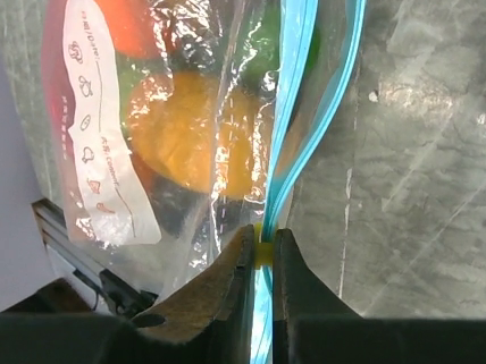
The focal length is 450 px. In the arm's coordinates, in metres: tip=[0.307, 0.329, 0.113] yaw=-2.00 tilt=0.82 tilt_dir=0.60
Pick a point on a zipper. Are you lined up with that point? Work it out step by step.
Zipper: pixel (293, 57)
Where the gripper would land if it went straight down: (410, 152)
Error right in the picture ~ 0.007 m, ignoring height (the point only appears left of the landing spot because of the viewpoint)
Error up in the picture ~ 0.059 m
Picture right, in the arm's axes = (cos(yaw), sin(yaw)) = (cos(-2.00), sin(-2.00)) = (-0.416, -0.909)
Picture up, in the arm's axes = (-sin(yaw), cos(yaw)) = (0.909, -0.416)
Move = error right * picture right + error up * picture up = 0.007 * (-0.416, -0.909) + 0.059 * (0.909, -0.416) = (0.051, -0.031) m
New position = tip + move = (0.307, 0.329) + (0.051, -0.031) = (0.358, 0.298) m
Length of the move = sqrt(0.051**2 + (-0.031)**2) = 0.060 m
Lined up (within 0.02 m)? 0.060 >= 0.02, so no
